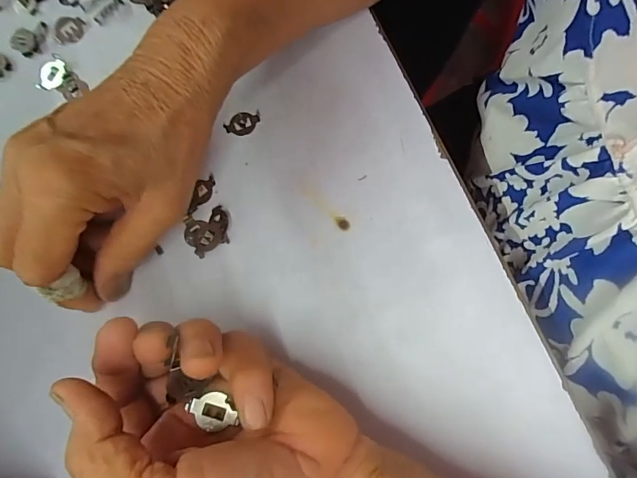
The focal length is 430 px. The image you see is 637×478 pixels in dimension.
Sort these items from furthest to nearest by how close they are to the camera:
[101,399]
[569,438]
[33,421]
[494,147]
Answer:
[494,147]
[33,421]
[569,438]
[101,399]

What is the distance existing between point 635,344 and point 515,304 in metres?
0.055

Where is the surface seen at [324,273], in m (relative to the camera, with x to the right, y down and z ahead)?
(0.003, 0.020, 0.241)

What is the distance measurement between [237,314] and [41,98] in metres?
0.195

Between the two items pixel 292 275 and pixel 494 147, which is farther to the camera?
pixel 494 147

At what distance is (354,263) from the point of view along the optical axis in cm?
24.2

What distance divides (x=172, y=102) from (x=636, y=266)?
0.756 ft

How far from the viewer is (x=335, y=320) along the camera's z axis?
0.774ft

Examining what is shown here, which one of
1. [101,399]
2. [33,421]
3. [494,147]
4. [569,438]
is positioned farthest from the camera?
[494,147]

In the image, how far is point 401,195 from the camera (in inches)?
9.88

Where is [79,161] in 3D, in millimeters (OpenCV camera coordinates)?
(-97, -31, 174)

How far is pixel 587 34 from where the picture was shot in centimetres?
21.3

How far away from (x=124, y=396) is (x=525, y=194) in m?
0.244

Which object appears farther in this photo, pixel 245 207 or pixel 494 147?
pixel 494 147

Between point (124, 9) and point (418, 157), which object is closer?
point (418, 157)

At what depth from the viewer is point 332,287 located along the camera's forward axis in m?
0.240

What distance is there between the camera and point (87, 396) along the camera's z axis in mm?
158

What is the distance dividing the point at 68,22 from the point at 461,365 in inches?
13.00

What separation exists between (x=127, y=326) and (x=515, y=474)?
0.196 meters

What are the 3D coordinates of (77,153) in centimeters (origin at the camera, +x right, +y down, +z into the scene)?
(-9.8, -3.5, 17.4)

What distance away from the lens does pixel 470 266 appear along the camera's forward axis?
238 mm

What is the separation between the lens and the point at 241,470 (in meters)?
0.149

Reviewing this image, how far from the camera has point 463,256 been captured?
240 mm
